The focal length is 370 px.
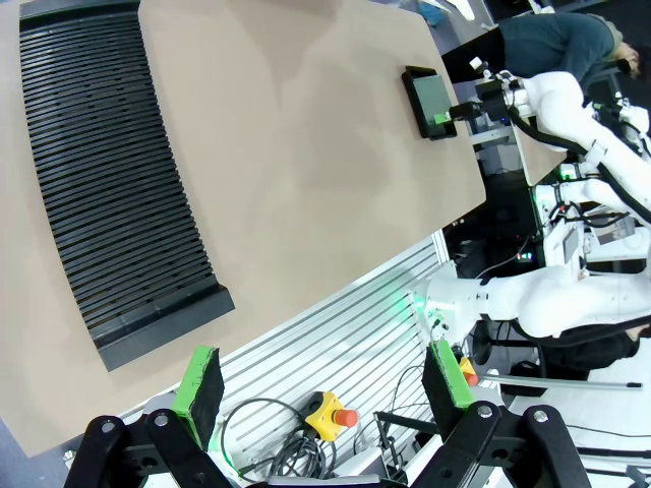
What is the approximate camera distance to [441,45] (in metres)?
2.709

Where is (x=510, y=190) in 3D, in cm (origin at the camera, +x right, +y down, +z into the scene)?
(100.7, -32.1, 182.1)

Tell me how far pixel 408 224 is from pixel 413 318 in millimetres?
339

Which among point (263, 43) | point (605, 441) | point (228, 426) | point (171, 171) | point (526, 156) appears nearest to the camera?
point (171, 171)

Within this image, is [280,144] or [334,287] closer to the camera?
[280,144]

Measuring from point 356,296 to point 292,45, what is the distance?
56.4cm

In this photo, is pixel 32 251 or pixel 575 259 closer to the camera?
pixel 32 251

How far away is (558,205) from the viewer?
1.720 metres

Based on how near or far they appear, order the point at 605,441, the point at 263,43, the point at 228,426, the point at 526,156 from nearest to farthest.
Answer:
the point at 263,43 < the point at 228,426 < the point at 526,156 < the point at 605,441

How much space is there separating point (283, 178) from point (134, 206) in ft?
0.797

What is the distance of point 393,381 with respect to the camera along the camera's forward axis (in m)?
0.920

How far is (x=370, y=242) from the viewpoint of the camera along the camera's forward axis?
688mm

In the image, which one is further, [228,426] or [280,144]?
[228,426]

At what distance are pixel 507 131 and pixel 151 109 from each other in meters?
1.787

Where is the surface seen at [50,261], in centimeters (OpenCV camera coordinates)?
(-31.5, 1.4, 34.1)

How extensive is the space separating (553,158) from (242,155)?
7.612ft

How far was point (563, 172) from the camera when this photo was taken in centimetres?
225.3

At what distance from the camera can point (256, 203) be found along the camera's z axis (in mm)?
540

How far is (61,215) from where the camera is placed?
0.349 meters

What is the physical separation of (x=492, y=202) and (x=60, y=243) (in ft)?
6.678

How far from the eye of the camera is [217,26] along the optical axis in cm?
51.0

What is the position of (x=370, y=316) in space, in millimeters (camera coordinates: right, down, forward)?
(111, 163, 883)

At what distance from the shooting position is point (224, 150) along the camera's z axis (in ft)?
1.679
